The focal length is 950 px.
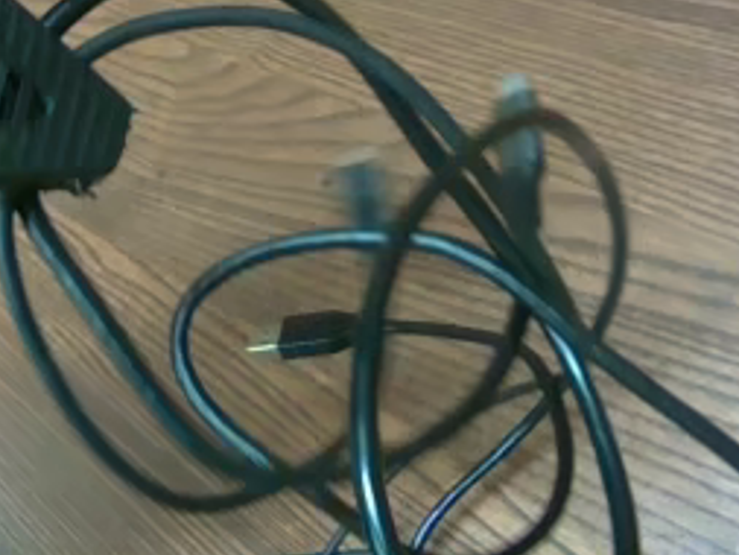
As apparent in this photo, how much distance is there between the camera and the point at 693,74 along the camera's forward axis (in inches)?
16.16

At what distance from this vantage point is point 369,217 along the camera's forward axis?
449 mm

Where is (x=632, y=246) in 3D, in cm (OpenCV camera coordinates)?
(10.0, -1.1, 39.1)

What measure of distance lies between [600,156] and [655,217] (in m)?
0.037

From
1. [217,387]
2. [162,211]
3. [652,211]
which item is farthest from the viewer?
[162,211]

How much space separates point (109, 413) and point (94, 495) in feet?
0.137

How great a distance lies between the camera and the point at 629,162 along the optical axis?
40.7cm

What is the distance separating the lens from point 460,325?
40.7cm

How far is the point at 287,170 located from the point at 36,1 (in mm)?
283

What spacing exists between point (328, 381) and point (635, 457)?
0.431ft

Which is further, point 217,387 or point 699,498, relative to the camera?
point 217,387

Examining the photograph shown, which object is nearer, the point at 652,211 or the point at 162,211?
the point at 652,211

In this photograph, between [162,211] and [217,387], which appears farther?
[162,211]

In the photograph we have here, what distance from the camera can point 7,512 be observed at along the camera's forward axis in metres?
0.467

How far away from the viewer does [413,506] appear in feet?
1.258

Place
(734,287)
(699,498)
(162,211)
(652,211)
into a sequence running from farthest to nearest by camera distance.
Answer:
(162,211) → (652,211) → (734,287) → (699,498)

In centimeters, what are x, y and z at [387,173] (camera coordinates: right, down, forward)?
(0.7, -4.8, 45.5)

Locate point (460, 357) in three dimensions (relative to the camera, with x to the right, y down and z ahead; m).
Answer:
(0.036, 0.033, 0.401)

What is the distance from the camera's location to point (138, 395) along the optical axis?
46.2cm

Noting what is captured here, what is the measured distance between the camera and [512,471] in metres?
0.373

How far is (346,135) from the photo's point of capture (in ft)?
1.555

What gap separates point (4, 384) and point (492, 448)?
0.280 metres

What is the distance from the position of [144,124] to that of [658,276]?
0.299 m
